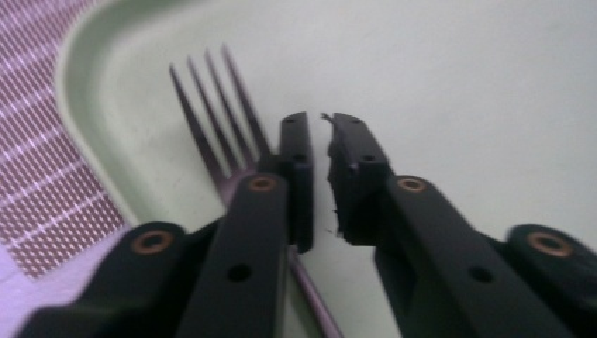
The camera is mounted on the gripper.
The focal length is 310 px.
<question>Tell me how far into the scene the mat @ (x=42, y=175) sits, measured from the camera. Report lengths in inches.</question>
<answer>The mat @ (x=42, y=175) sits about 4.0 inches away.</answer>
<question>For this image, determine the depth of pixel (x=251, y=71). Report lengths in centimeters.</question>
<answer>Somewhere near 11.9 centimeters.</answer>
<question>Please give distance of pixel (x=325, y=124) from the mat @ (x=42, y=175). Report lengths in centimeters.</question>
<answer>They're about 10.1 centimeters apart.</answer>
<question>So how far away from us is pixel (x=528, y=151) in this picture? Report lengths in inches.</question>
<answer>About 5.9 inches.</answer>
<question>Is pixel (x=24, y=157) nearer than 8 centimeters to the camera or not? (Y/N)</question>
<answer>N</answer>
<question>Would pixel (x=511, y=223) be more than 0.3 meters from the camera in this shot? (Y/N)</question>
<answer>N</answer>
